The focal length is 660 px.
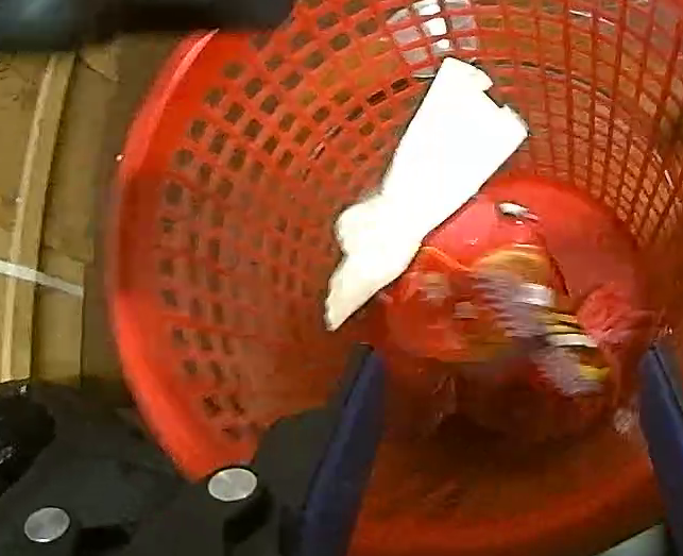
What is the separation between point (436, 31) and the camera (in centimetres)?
25.8

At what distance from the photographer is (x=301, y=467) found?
0.294ft

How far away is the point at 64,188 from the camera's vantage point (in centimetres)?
93.6

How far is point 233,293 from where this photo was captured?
0.254 meters

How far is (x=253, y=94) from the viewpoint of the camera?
0.263 meters

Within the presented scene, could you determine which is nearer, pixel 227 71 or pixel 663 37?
pixel 663 37

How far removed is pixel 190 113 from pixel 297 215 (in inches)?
2.92

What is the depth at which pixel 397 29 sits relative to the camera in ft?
0.831

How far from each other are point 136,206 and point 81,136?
33.88 inches

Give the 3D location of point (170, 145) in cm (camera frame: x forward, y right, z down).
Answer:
(22.9, -6.4, -4.6)

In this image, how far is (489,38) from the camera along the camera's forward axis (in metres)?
0.262

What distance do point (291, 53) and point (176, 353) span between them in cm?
12.3

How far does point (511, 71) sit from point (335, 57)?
0.267 feet

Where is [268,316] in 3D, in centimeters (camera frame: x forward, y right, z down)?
(26.6, -3.0, 1.6)

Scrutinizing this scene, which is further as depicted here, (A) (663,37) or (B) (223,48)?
(B) (223,48)

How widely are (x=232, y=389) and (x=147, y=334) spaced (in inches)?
1.52

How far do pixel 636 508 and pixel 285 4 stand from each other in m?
0.141

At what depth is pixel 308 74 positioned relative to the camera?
0.848 feet

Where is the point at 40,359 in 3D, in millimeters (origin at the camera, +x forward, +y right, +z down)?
(862, -434, 123)

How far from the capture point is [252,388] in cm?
23.5
